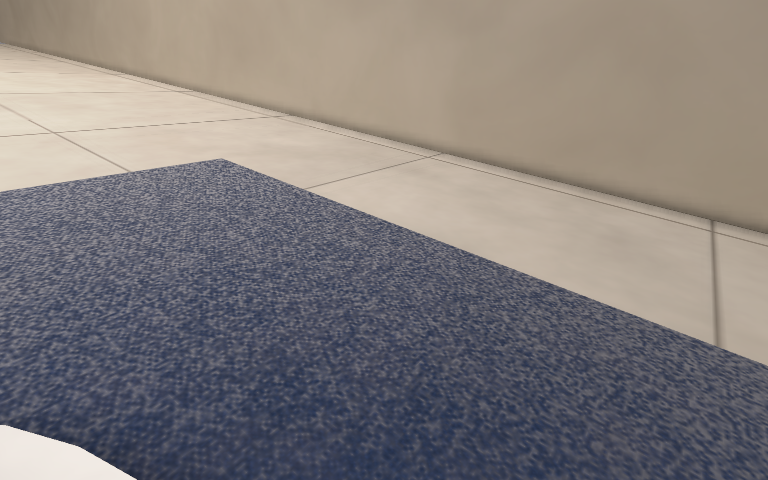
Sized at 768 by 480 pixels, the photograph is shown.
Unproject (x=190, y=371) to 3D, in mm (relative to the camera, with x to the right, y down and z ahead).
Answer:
(-137, 93, 285)

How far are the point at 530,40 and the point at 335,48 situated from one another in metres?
0.580

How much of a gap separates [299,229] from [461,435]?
1.097 ft

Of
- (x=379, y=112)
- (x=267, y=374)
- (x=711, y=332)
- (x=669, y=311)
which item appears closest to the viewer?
(x=267, y=374)

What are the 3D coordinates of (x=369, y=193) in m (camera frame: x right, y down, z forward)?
(-0.026, -0.084, 0.724)

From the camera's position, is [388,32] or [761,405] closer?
[761,405]

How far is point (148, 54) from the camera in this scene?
1.839 meters

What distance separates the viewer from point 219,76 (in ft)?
5.157

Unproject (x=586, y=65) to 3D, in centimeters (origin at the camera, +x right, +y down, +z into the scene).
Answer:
(41.8, -36.0, 83.0)

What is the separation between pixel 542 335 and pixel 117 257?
0.426 meters

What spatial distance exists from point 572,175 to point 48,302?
0.929m

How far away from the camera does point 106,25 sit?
1996 mm

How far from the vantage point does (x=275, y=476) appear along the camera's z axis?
0.223 m

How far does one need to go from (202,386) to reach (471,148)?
0.899m

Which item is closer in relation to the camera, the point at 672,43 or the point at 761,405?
the point at 761,405

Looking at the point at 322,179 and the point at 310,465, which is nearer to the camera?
the point at 310,465

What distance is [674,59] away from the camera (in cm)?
74.4

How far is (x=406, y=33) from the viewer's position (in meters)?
1.049

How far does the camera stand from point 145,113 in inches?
46.18

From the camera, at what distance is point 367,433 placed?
0.254 meters

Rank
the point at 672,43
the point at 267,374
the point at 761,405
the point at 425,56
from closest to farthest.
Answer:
1. the point at 267,374
2. the point at 761,405
3. the point at 672,43
4. the point at 425,56

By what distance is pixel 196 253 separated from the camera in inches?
17.19

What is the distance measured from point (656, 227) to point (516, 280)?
42.6cm
